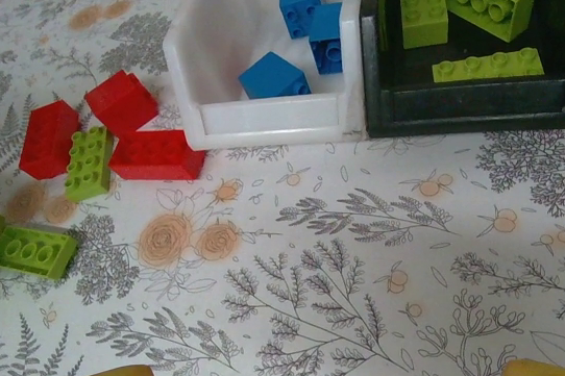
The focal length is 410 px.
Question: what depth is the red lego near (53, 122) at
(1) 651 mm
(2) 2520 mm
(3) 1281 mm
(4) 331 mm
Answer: (4) 331 mm

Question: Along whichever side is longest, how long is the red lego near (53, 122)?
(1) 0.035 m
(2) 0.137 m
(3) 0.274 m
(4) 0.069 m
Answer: (4) 0.069 m

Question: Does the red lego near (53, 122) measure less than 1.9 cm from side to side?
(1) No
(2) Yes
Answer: (1) No

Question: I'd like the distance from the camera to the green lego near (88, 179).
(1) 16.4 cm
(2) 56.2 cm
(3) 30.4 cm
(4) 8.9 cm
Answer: (3) 30.4 cm

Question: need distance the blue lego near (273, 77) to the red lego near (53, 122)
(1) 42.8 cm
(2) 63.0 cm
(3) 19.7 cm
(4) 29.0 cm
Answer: (3) 19.7 cm

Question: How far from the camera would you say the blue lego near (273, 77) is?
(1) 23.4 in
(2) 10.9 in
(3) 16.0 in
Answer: (2) 10.9 in

